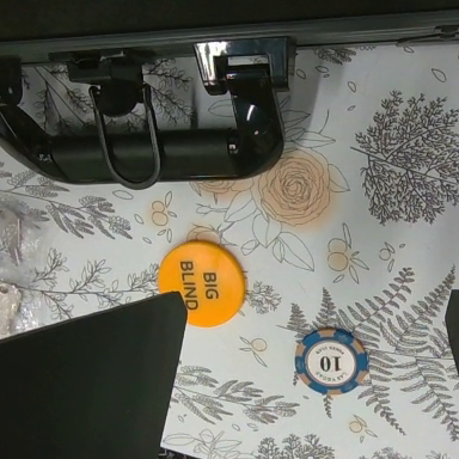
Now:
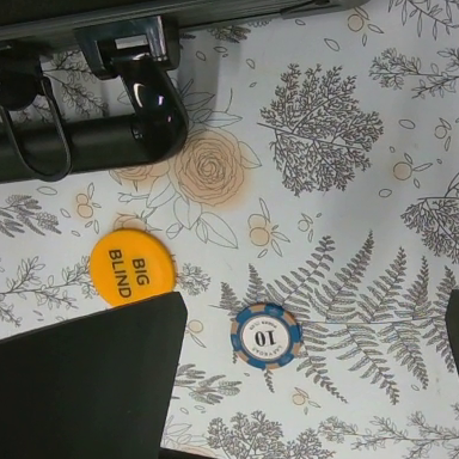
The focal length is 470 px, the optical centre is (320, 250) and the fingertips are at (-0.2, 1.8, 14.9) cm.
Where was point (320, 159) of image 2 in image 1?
[411, 190]
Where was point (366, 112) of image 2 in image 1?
out of view
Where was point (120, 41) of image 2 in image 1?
[236, 58]
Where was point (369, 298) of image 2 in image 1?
[443, 333]
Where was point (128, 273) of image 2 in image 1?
[197, 286]
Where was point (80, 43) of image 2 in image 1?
[198, 57]
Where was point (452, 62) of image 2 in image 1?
out of view
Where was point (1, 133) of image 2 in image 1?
[92, 136]
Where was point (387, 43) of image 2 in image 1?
out of view
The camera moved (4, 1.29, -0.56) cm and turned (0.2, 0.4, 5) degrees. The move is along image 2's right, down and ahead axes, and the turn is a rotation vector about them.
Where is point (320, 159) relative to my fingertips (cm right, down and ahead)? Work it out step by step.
In image 1: (411, 190)
Lens distortion: small
Corrected for the turn = (411, 190) rotated by (-0.2, -0.4, -5) degrees = (402, 184)
Parallax in x = 402 − 320 = 82 px
Pixels from centre = 402 − 320 = 82 px
Depth = (focal length × move right − pixels from centre × move ahead) / parallax = (470 × 4 − 82 × (-0.56)) / 82 = (1880 − (-45.92)) / 82 = 1925.92 / 82 = 23.5 cm
Right of the camera = (x − centre x) × depth / focal length = (320 − 320) × 23.5 / 470 = 0.0 cm
Down from the camera = (y − centre y) × depth / focal length = (159 − 250) × 23.5 / 470 = -4.5 cm
From the fingertips = (right, down, depth) − fingertips = (0.0, -4.5, 23.5) − (-0.2, 1.8, 14.9) = (0.2, -6.3, 8.6) cm
Between the fingers? no
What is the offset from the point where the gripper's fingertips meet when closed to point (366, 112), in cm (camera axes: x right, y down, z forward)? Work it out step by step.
In image 1: out of view, so can't triangulate
Estimated depth ≈ 22.6 cm
Right of the camera = (x − centre x) × depth / focal length = (366 − 320) × 22.6 / 470 = 2.2 cm
Down from the camera = (y − centre y) × depth / focal length = (112 − 250) × 22.6 / 470 = -6.6 cm
From the fingertips = (right, down, depth) − fingertips = (2.2, -6.6, 22.6) − (-0.2, 1.8, 14.9) = (2.4, -8.4, 7.7) cm
Between the fingers? no
